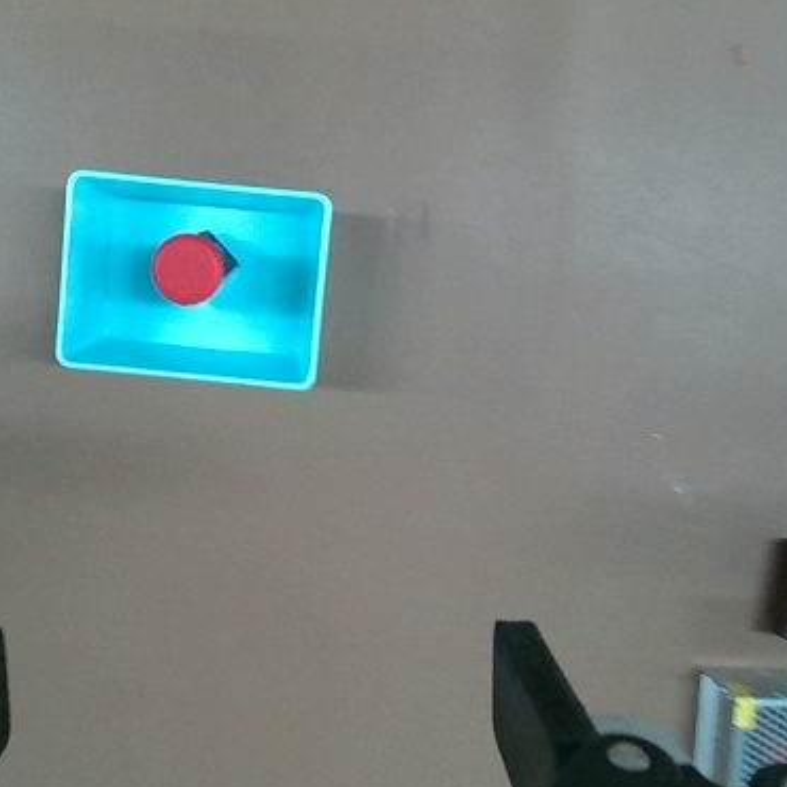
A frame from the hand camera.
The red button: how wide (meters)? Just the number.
0.041
